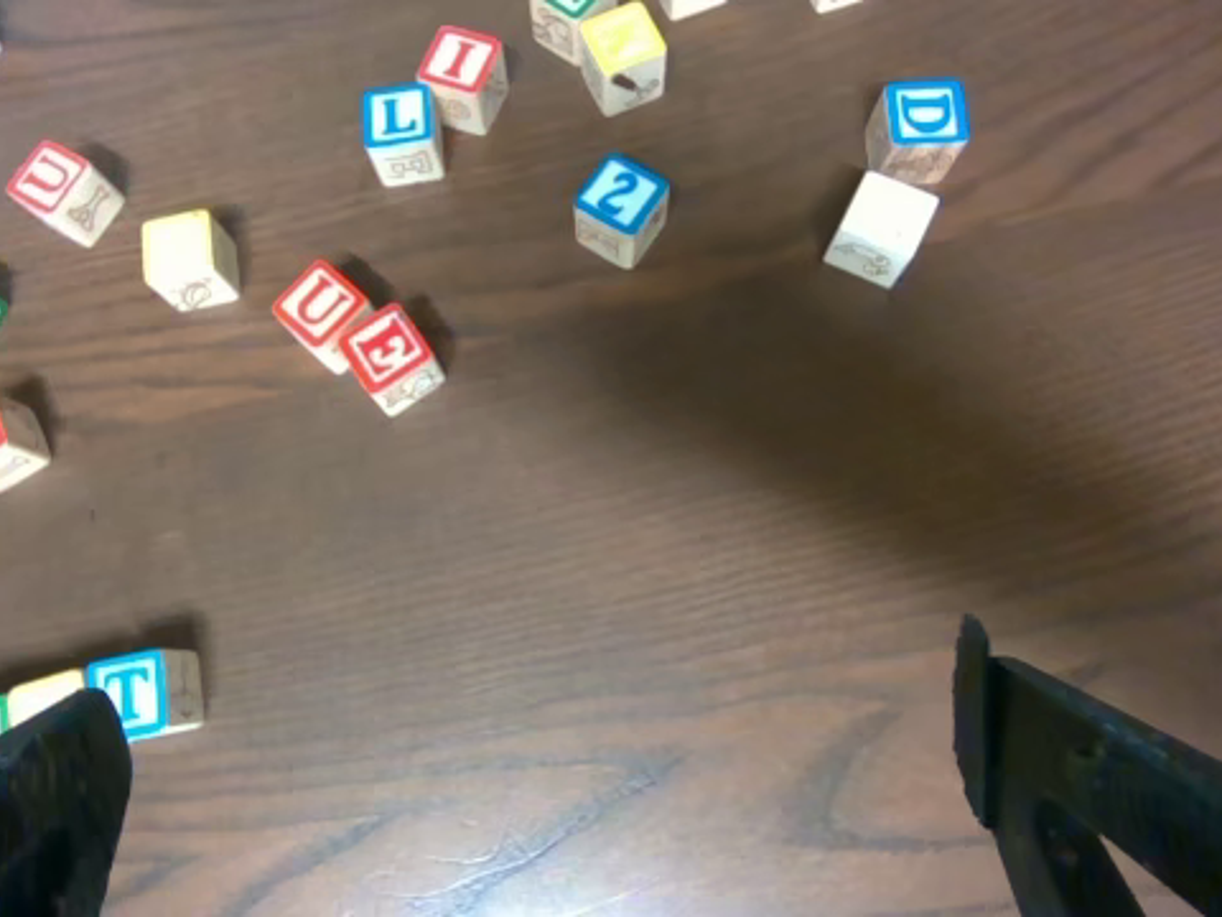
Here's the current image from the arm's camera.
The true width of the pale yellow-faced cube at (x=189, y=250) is 3.9cm.
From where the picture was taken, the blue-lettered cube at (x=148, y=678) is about 30.5cm away.
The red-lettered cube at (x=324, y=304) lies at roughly 33.8cm from the camera.
